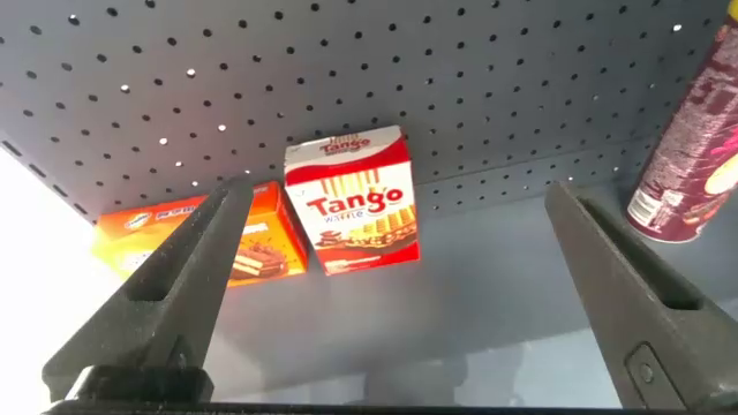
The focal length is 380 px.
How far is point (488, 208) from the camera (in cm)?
42.6
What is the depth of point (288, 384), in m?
0.323
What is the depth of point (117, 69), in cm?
26.5
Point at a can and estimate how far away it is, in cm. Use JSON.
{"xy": [690, 174], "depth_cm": 30.4}
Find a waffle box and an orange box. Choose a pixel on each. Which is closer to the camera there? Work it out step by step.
Waffle box: pixel (347, 171), depth ~ 29.2 cm
Orange box: pixel (134, 229), depth ~ 33.4 cm
Depths: 29.2 < 33.4
Closer to the camera: waffle box
